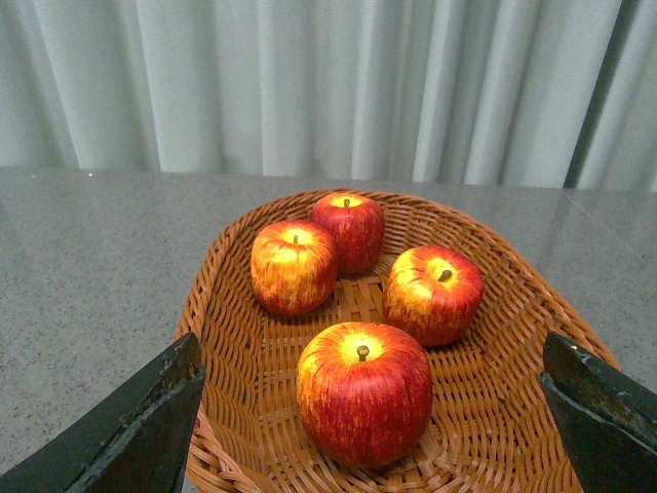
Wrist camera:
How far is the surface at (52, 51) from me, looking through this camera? 22.6 inches
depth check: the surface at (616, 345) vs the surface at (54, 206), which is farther the surface at (54, 206)
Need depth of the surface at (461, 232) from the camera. 14.5 inches
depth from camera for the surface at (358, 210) 13.8 inches
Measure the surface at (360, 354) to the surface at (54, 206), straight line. 20.3 inches
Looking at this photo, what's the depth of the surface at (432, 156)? 25.4 inches
